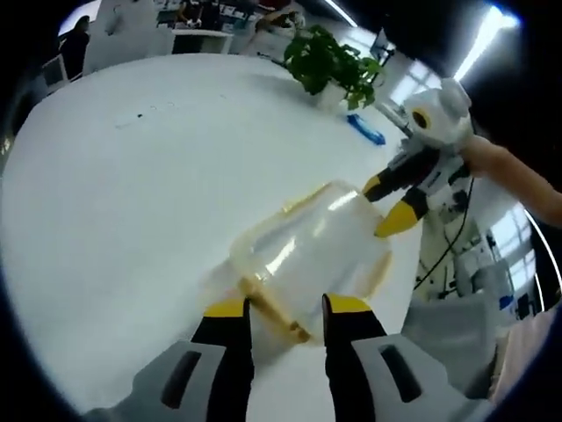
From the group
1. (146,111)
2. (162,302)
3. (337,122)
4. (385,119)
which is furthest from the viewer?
(385,119)

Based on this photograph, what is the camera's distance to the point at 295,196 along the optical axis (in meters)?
0.28

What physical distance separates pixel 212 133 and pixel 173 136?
0.231ft

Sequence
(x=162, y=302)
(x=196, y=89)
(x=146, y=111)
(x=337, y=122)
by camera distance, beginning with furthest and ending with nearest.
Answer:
1. (x=337, y=122)
2. (x=196, y=89)
3. (x=146, y=111)
4. (x=162, y=302)

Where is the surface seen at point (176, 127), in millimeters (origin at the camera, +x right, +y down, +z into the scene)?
(-189, -145, 257)

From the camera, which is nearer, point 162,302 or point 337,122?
point 162,302

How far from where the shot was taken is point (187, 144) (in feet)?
0.81

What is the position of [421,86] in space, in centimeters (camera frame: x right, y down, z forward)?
(314.1, -289.7, 270.7)

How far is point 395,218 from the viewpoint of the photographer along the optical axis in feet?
0.56

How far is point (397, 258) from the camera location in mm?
307

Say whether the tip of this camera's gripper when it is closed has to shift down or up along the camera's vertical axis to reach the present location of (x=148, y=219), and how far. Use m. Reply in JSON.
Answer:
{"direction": "up", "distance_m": 0.042}

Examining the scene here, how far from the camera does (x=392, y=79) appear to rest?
2.90 meters

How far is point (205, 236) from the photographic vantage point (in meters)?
0.19

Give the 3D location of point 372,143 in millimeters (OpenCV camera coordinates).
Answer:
(332, -261, 631)

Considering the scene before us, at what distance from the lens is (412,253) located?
13.43 inches

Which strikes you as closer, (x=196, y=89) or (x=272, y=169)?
(x=272, y=169)

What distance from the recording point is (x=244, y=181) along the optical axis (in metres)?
0.25

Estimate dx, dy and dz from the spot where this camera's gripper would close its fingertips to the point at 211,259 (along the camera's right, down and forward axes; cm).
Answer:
(-7.5, -0.1, 5.1)

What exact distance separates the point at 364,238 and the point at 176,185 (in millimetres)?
226

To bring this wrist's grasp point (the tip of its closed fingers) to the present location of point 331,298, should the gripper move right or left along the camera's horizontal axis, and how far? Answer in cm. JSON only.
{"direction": "right", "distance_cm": 2.9}

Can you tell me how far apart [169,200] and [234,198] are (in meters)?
0.08

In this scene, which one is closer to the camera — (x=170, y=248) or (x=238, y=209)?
(x=170, y=248)

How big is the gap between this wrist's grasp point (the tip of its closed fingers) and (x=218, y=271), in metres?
0.08

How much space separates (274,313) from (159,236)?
141 millimetres

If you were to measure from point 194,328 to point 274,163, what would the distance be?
26.2 cm

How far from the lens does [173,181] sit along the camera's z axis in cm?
20.3

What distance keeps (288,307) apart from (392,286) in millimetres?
241
